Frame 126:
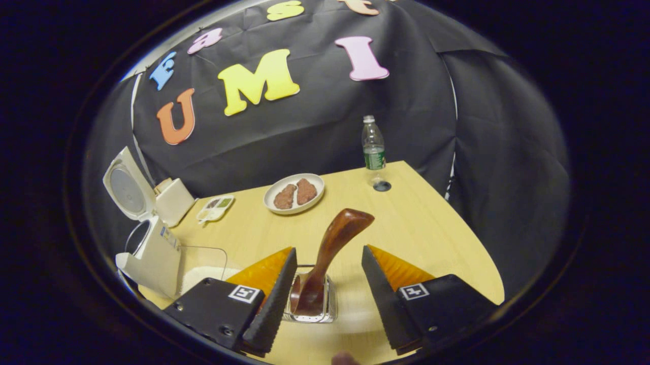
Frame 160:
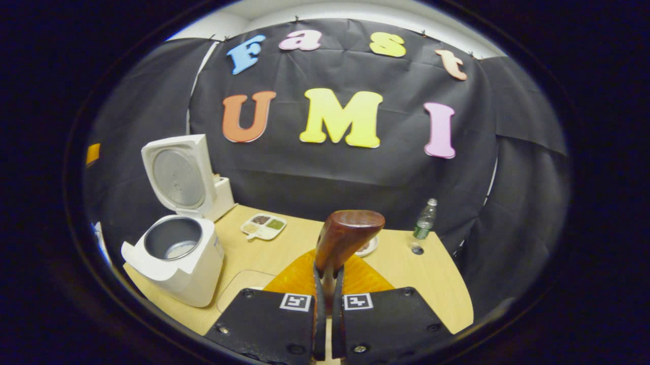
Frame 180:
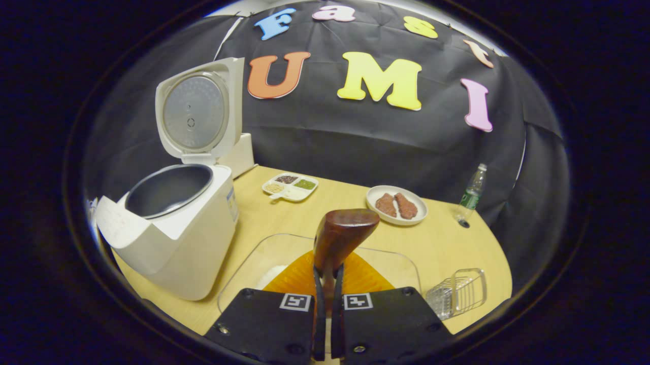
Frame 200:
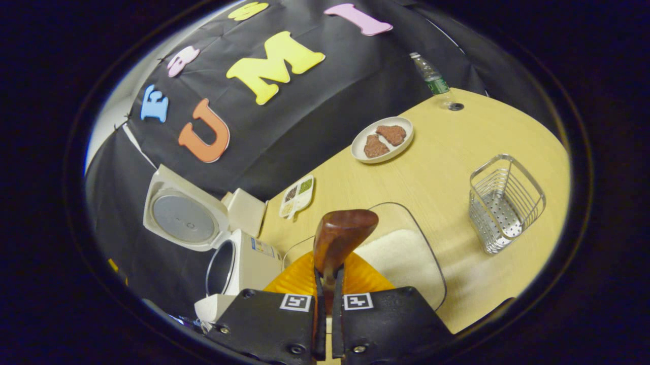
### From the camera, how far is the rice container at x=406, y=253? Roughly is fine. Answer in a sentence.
Relative to the camera, the rice container at x=406, y=253 sits at a depth of 0.21 m.

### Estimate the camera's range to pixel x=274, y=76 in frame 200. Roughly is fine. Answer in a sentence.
The camera is separated from pixel x=274, y=76 in frame 200 by 0.50 m.

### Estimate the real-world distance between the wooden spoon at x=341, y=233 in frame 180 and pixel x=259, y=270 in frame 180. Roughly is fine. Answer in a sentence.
The straight-line distance between the wooden spoon at x=341, y=233 in frame 180 and pixel x=259, y=270 in frame 180 is 0.25 m.

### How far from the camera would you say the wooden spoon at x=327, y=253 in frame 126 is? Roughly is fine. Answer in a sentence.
Seen from the camera, the wooden spoon at x=327, y=253 in frame 126 lies at a depth of 0.14 m.

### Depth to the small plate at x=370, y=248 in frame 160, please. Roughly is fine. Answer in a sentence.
The picture puts the small plate at x=370, y=248 in frame 160 at a depth of 0.52 m.

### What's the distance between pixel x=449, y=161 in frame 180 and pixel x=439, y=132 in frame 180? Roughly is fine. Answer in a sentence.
The actual distance between pixel x=449, y=161 in frame 180 and pixel x=439, y=132 in frame 180 is close to 0.16 m.

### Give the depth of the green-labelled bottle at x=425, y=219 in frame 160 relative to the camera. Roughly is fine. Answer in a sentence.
The z-distance from the camera to the green-labelled bottle at x=425, y=219 in frame 160 is 0.48 m.

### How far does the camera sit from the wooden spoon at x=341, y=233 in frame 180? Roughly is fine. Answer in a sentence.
The wooden spoon at x=341, y=233 in frame 180 is at a depth of 0.08 m.

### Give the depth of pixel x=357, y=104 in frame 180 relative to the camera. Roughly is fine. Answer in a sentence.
The range from the camera to pixel x=357, y=104 in frame 180 is 0.58 m.

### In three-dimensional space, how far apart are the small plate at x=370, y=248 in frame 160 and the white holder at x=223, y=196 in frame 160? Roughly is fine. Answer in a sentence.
The Euclidean distance from the small plate at x=370, y=248 in frame 160 to the white holder at x=223, y=196 in frame 160 measures 0.66 m.

